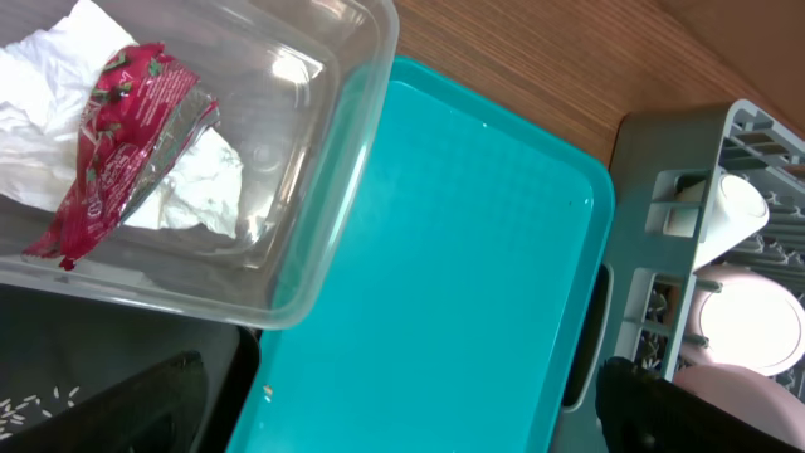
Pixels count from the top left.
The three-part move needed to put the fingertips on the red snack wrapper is 13.3 cm left, 3.3 cm up and 14.6 cm forward.
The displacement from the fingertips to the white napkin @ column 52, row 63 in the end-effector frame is 18.8 cm left, 5.6 cm up and 16.1 cm forward.
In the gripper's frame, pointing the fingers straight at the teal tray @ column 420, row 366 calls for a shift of 1.4 cm right and 19.5 cm down.
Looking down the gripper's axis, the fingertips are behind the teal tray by 19.7 cm.
